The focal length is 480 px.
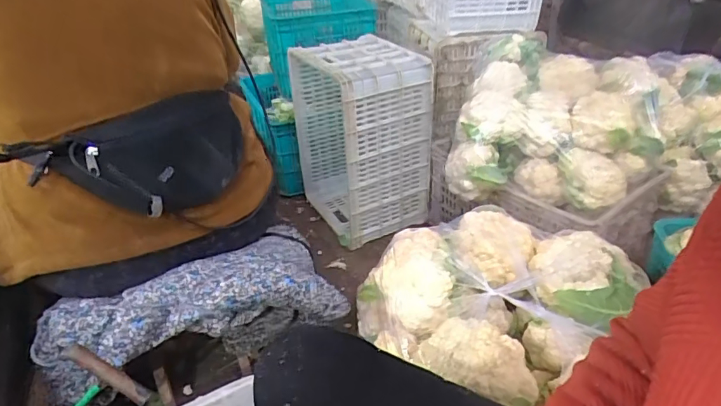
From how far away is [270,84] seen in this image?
6.801 feet

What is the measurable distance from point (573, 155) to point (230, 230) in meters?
0.767

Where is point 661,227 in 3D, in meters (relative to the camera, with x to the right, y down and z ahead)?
(0.612, 0.050, 0.985)

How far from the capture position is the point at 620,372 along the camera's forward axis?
34.7 centimetres

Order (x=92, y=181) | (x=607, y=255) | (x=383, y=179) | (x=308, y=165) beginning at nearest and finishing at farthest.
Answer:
(x=92, y=181) → (x=607, y=255) → (x=383, y=179) → (x=308, y=165)

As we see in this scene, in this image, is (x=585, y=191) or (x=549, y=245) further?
(x=585, y=191)

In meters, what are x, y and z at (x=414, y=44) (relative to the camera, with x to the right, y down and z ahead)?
(0.161, -0.470, 1.437)

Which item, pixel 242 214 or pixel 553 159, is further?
pixel 553 159

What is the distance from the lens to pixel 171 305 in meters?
0.708

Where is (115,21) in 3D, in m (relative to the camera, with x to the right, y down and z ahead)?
(-0.353, -0.263, 0.699)

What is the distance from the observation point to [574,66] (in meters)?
1.191

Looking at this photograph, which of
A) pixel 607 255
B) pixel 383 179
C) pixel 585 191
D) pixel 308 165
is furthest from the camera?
pixel 308 165

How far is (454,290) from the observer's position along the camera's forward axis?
0.751 m

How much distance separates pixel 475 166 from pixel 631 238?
48.5cm

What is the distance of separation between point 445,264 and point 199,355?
0.604 m

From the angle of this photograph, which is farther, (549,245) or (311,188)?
(311,188)

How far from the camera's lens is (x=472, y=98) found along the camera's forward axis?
1.114 meters

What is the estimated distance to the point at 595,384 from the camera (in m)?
0.346

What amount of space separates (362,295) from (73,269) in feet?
1.528

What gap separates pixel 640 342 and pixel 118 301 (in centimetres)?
68.3

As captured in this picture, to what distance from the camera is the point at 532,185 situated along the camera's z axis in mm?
1165

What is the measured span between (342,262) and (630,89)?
836mm

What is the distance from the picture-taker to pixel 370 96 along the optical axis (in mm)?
1144
